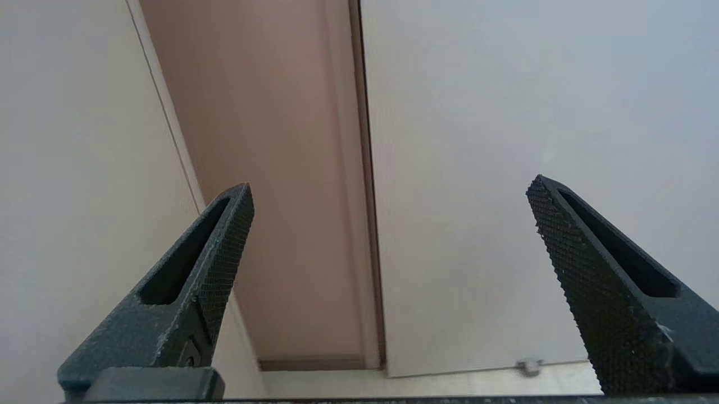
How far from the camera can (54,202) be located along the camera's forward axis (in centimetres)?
32.6

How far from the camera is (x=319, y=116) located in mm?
644

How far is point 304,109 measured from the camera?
0.641 metres

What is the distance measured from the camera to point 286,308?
2.835ft

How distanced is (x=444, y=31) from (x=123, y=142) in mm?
444

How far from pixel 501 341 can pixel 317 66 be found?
0.712m

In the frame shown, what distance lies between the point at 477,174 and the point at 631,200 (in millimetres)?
281

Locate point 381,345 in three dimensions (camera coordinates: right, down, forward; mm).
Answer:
(53, 332, 877)

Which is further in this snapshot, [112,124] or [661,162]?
[661,162]

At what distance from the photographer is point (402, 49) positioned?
0.551m

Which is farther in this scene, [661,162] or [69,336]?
[661,162]

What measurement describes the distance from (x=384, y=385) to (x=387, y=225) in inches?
15.74

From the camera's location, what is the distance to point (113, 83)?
36.1 centimetres

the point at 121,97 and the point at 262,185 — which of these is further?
the point at 262,185

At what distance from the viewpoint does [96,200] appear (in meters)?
0.357

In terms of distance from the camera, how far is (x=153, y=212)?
422 mm

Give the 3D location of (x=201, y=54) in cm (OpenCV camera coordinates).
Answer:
(-26.1, -25.2, 60.1)

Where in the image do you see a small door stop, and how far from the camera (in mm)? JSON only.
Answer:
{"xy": [529, 366], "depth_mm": 826}
